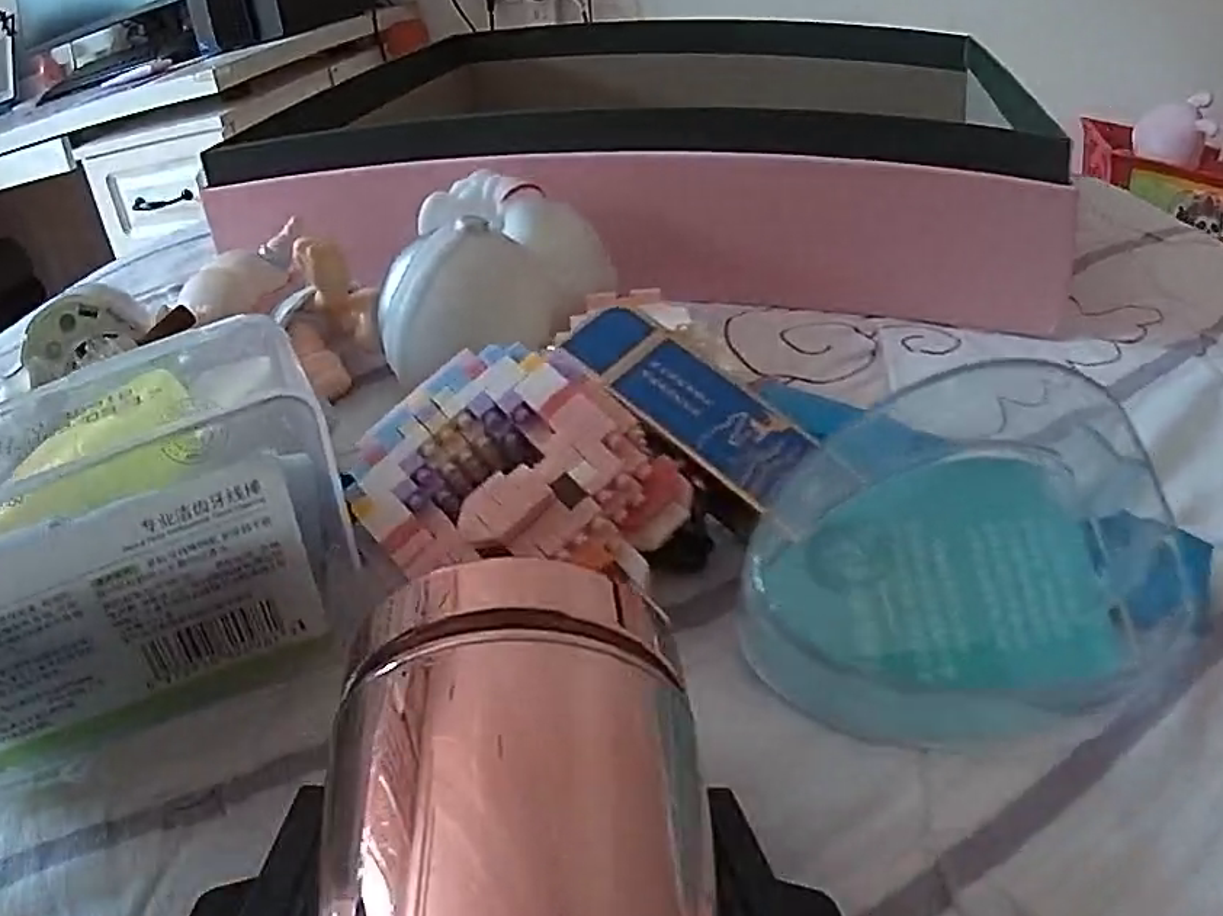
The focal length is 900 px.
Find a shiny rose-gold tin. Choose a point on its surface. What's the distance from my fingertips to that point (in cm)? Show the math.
Where the fingertips would meet: pixel (515, 837), depth ≈ 12.9 cm
Shiny rose-gold tin: pixel (513, 870), depth ≈ 7.6 cm
Ahead = object depth - fingertip depth = 7.6 - 12.9 = -5.3 cm
Right of the fingertips ≈ -0.1 cm
Down from the fingertips ≈ -1.2 cm
Total distance = √(ahead² + right² + down²) = √((-5.3)² + (-0.1)² + (-1.2)²) = 5.4 cm
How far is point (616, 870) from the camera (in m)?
0.077
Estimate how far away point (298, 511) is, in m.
0.140
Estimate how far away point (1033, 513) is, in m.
0.138
